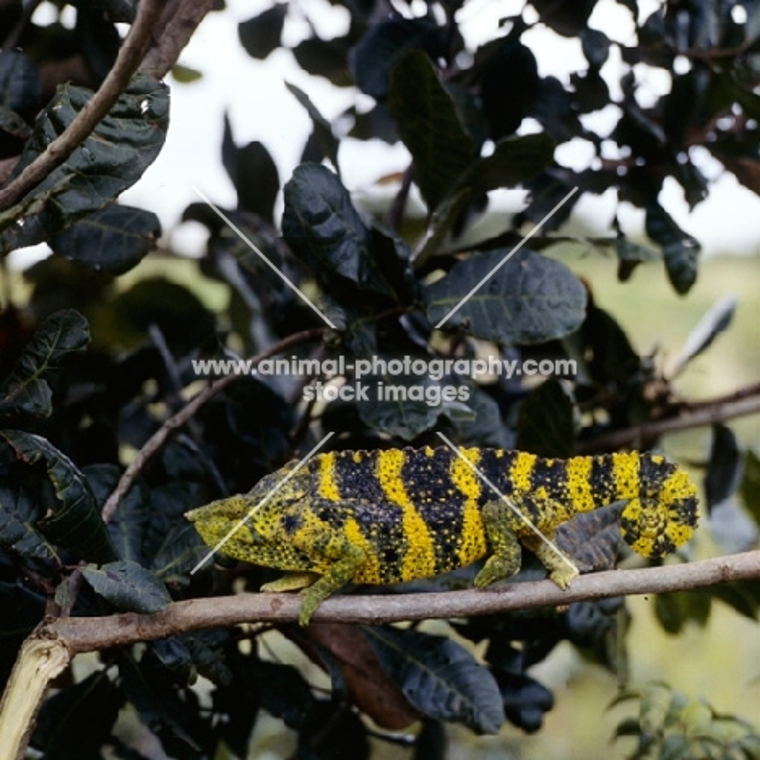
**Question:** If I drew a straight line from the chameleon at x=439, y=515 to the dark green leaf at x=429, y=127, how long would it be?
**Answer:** ~0.172m.

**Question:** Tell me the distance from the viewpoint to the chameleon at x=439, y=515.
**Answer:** ~0.592m.

